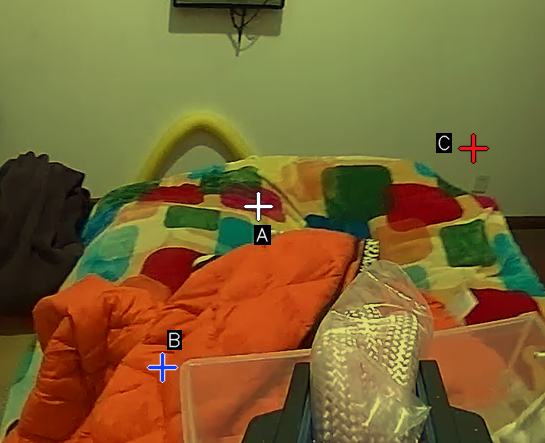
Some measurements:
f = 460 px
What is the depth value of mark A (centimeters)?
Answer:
95
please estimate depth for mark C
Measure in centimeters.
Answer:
195
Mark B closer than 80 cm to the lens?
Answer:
Yes
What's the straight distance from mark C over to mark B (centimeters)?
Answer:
194
